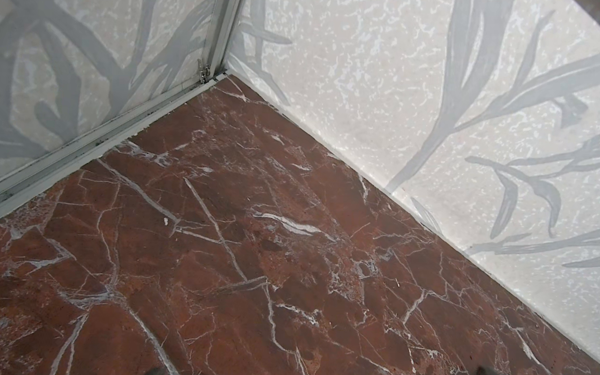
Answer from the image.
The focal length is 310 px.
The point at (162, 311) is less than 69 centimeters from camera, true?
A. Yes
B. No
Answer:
A
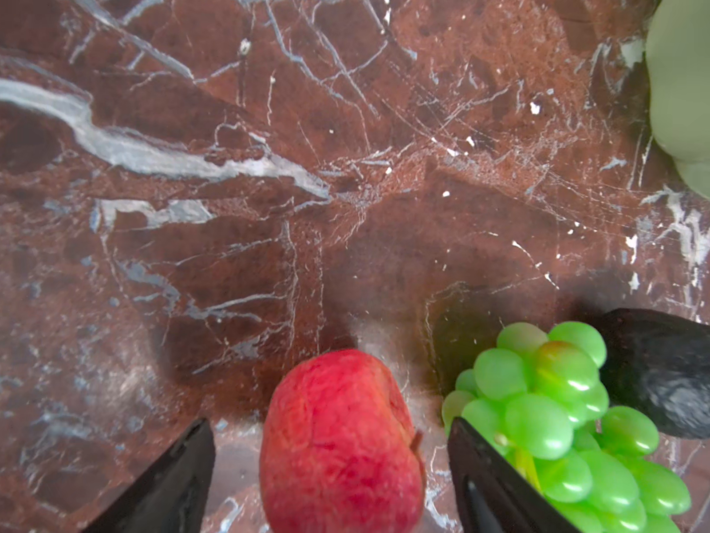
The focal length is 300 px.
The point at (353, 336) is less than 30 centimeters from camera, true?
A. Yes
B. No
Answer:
A
